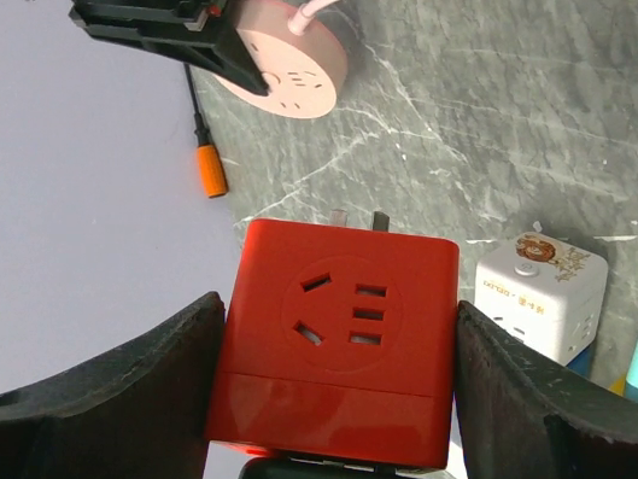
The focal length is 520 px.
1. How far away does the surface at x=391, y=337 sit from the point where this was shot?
Approximately 12 cm
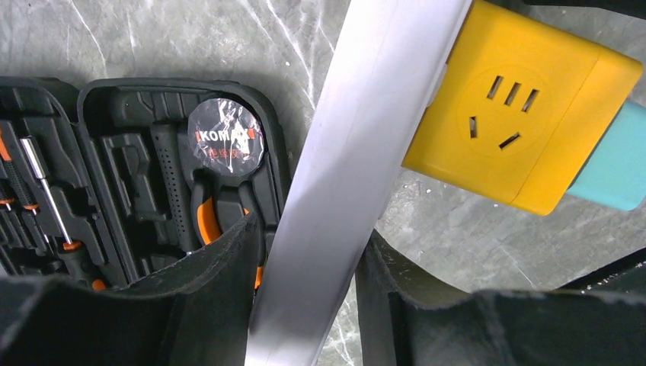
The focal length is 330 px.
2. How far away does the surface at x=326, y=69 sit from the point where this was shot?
Approximately 21 cm
